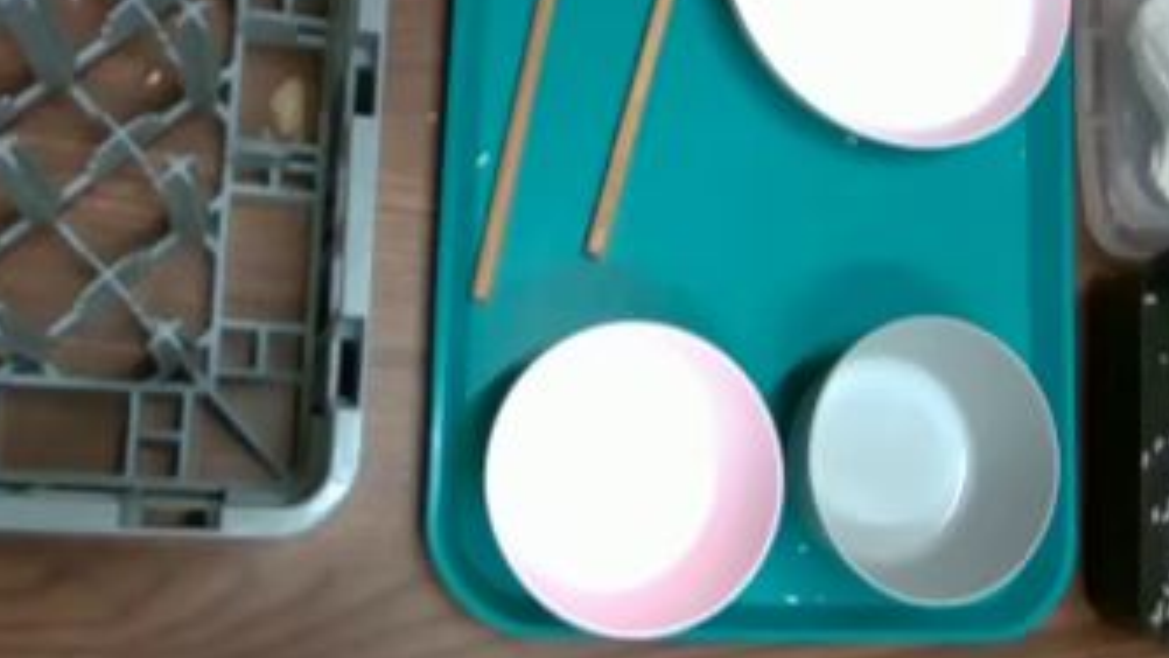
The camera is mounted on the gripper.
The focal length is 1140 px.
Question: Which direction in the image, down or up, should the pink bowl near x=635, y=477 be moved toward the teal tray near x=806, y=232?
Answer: Up

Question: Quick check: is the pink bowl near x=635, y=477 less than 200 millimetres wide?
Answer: Yes

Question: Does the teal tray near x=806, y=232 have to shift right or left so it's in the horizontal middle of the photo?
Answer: Left

